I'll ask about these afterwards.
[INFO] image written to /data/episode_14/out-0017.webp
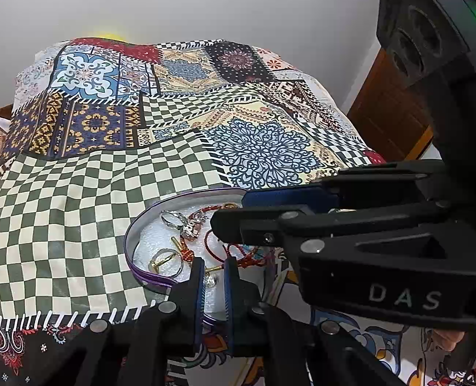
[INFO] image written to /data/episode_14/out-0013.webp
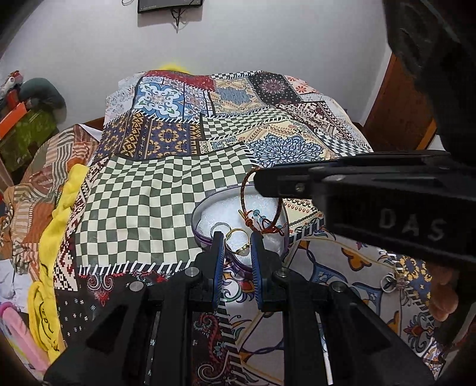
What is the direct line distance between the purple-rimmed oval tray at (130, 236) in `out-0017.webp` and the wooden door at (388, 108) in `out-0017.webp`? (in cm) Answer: around 205.7 cm
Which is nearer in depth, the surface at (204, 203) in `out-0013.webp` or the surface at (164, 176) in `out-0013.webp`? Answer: the surface at (204, 203) in `out-0013.webp`
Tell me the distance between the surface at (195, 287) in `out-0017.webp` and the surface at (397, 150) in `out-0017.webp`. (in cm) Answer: around 192.0 cm
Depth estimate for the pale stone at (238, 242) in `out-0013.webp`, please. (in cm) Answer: around 17.4 cm
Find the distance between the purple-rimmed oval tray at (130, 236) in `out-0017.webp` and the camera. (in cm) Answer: around 13.3 cm
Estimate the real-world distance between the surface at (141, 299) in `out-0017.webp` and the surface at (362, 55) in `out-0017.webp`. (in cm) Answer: around 229.2 cm
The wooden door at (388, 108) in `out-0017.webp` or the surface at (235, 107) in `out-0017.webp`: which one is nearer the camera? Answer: the surface at (235, 107) in `out-0017.webp`
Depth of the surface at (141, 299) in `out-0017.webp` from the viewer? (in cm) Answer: around 13.6 cm
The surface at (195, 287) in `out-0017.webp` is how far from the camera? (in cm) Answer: around 9.0 cm
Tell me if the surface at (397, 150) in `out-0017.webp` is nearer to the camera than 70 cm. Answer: no
